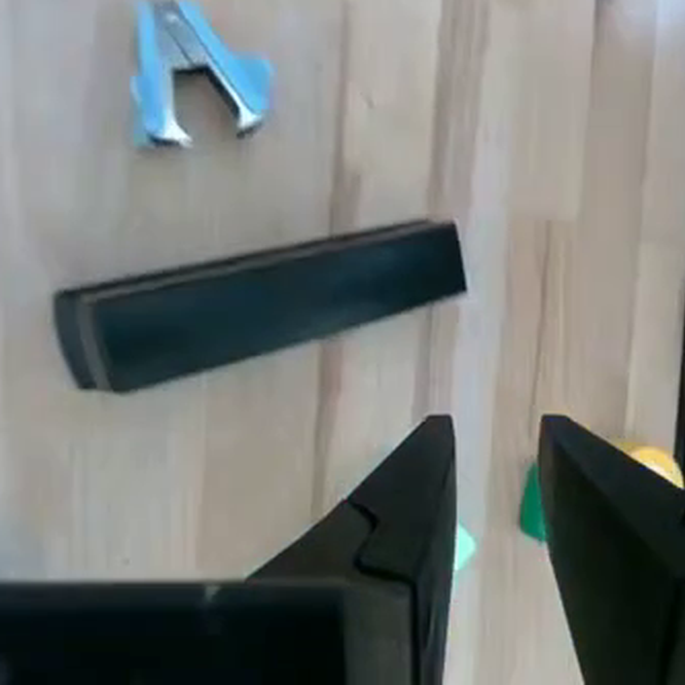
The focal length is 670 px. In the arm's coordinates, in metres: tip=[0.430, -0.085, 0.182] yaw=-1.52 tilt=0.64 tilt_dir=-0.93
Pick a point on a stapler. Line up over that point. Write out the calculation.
Stapler: pixel (262, 305)
Spot straight below the gripper: (217, 368)
Error right in the image: about 0.001 m
Error up in the image: about 0.024 m
Image right, in the arm's axes = (cos(yaw), sin(yaw)) = (cos(-1.52), sin(-1.52)) = (0.051, -0.999)
Image up, in the arm's axes = (-sin(yaw), cos(yaw)) = (0.999, 0.051)
Move = error right * image right + error up * image up = 0.001 * (0.051, -0.999) + 0.024 * (0.999, 0.051) = (0.024, 0.000) m
New position = tip + move = (0.430, -0.085) + (0.024, 0.000) = (0.454, -0.085) m
Distance to move = sqrt(0.024^2 + 0.000^2) = 0.024 m
Lined up before moving (within 0.02 m)? 0.024 >= 0.02, so no
